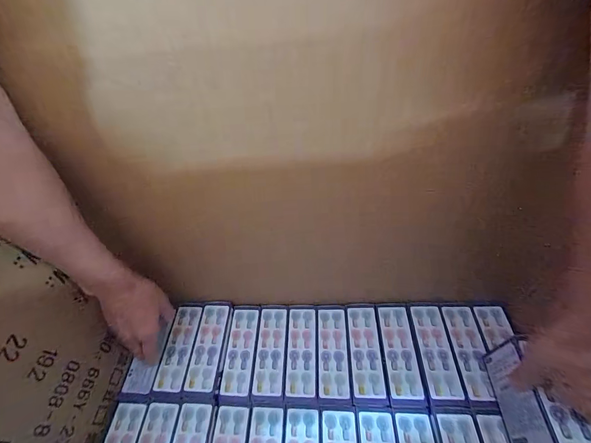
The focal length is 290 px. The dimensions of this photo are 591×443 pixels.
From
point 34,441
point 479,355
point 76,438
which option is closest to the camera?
point 34,441

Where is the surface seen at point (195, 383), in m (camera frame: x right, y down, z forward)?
(-0.138, 0.225, 0.397)

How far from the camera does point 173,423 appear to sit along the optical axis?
36.9 centimetres

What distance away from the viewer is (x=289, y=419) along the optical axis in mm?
374

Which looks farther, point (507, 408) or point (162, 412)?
point (162, 412)

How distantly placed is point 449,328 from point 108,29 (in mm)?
502

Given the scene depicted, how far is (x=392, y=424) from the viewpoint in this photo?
0.363 metres

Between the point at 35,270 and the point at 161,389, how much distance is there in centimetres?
22.7

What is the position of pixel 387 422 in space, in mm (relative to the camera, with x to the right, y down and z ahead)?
(115, 254, 366)

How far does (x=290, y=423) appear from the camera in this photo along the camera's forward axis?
1.216ft

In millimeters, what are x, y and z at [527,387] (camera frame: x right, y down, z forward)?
(247, 177, 311)

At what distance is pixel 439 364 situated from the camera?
1.297ft

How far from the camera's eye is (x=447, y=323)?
0.429m

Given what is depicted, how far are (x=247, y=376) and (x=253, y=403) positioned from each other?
0.116 feet

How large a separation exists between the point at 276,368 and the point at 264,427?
7.0cm

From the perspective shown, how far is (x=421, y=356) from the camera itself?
0.403m

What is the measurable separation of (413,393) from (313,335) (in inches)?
5.88

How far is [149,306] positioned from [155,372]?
12.8 centimetres

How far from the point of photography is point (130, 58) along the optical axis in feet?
0.614

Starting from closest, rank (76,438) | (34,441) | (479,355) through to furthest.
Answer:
(34,441)
(76,438)
(479,355)

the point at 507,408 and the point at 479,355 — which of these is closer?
the point at 507,408

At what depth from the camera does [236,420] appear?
37.7 cm
